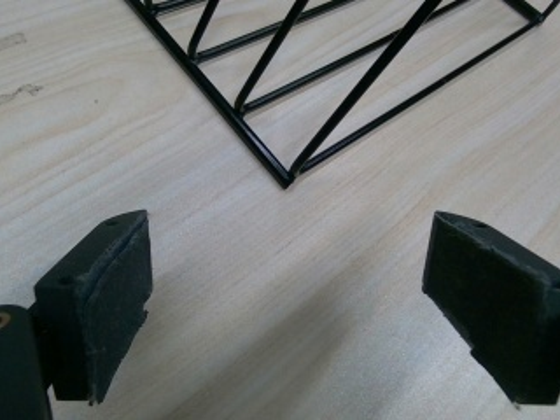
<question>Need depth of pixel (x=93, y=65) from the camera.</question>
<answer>14.3 cm</answer>
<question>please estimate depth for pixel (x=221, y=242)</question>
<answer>12.5 cm</answer>
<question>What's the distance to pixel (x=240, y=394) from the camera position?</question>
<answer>10.7 cm</answer>
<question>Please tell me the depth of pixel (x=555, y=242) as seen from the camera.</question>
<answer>15.7 cm</answer>
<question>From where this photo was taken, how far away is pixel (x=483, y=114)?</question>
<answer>18.2 cm</answer>
